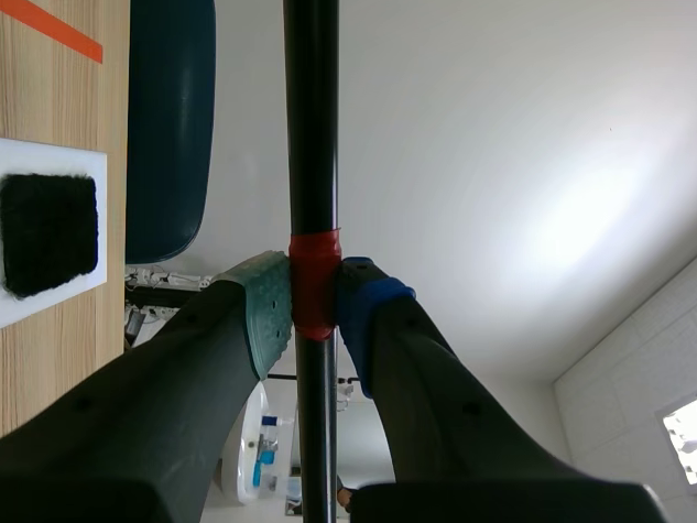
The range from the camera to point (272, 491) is 2.22 metres.
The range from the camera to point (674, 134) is 1.33 metres.
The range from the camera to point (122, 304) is 0.59 metres.
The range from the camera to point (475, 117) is 1.32 metres.
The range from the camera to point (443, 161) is 1.45 metres.
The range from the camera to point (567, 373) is 2.54 metres.
